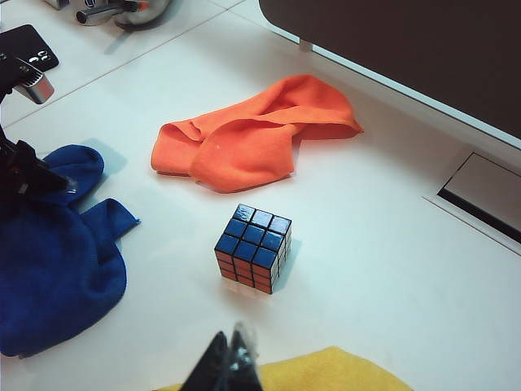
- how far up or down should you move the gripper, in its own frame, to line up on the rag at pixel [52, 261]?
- down 179 mm
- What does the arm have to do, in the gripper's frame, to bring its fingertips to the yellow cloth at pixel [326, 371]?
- right 56 mm, down 193 mm and forward 118 mm
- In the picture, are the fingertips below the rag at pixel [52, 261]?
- yes
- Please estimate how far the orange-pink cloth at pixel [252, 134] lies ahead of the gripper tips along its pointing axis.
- about 383 mm
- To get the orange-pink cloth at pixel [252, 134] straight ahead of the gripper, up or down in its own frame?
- down
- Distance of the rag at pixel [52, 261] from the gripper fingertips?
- about 360 mm
